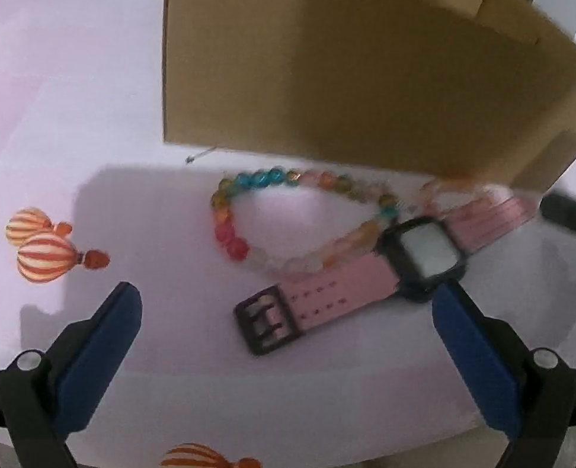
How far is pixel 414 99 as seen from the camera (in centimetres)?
17.6

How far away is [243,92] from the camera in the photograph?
171 mm

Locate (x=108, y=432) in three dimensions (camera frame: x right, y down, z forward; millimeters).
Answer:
(-69, 80, 115)

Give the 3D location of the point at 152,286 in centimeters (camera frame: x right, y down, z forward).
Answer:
(-6.0, 2.4, 15.3)

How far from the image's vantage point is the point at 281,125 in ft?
0.63

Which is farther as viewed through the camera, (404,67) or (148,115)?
(148,115)

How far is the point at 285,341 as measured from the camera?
146mm

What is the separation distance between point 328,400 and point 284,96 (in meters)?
0.14

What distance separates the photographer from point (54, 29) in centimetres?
24.6

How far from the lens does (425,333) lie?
16.9 cm

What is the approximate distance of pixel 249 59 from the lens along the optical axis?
0.15 m

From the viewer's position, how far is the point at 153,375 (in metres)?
0.13

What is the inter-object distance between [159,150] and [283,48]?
3.68 inches

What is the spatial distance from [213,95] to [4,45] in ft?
0.80

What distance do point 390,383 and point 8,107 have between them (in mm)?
286

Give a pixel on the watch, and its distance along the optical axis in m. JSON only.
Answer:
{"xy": [425, 256], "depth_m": 0.178}

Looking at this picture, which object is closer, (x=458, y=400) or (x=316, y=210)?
(x=458, y=400)
